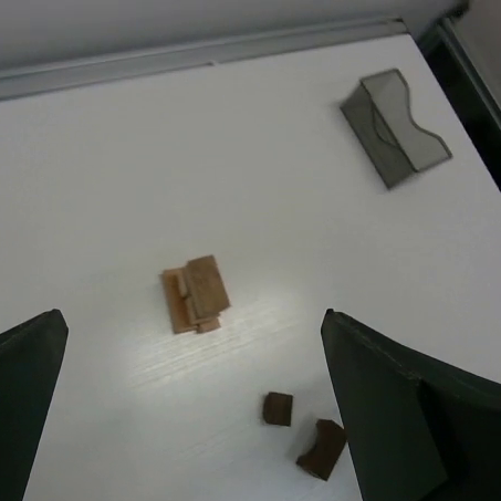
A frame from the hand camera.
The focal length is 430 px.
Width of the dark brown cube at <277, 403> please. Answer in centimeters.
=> 3.3
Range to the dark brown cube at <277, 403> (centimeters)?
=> 49.8
